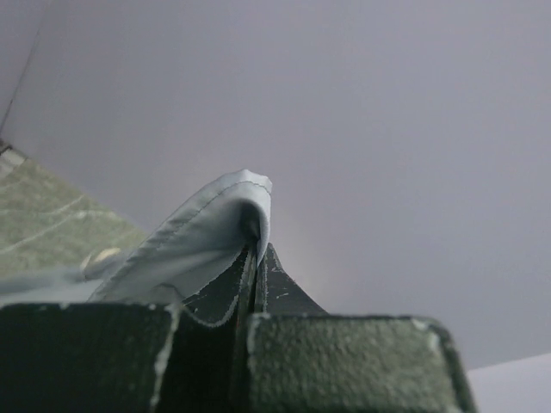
how far between pixel (201,180) and pixel (167,131)
Measure in cm. Roughly is fine. 11
Compute the depth of pixel (201,180) in camera coordinates. Measure in cm. Roughly is fine. 62
Which is at less depth: pixel (449,314) or pixel (44,295)? pixel (44,295)
distance from camera to pixel (167,131) (cm)? Roughly is fine. 56
Which sits further from the lens, pixel (466,174) or pixel (290,61)? pixel (466,174)
